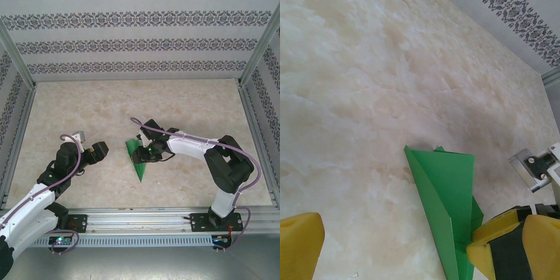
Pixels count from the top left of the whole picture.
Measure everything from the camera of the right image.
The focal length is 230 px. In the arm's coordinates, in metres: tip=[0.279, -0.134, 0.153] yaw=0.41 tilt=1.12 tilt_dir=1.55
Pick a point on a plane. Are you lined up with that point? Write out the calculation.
Plane: pixel (445, 193)
Where the gripper would land if lowered vertically: (310, 244)
Error right in the image ≈ 0.125 m
Error up in the image ≈ 0.060 m
Image right, in the arm's axes = (cos(yaw), sin(yaw)) = (cos(0.41), sin(0.41)) = (0.917, 0.399)
Image up, in the arm's axes = (-sin(yaw), cos(yaw)) = (-0.399, 0.917)
Move = error right × image right + error up × image up = 0.125 × (0.917, 0.399) + 0.060 × (-0.399, 0.917) = (0.091, 0.105) m
New position = tip + move = (0.279, -0.134) + (0.091, 0.105) = (0.370, -0.029) m
Length of the move = √(0.091² + 0.105²) = 0.139 m
Lined up (within 0.02 m)? 0.139 ≥ 0.02, so no
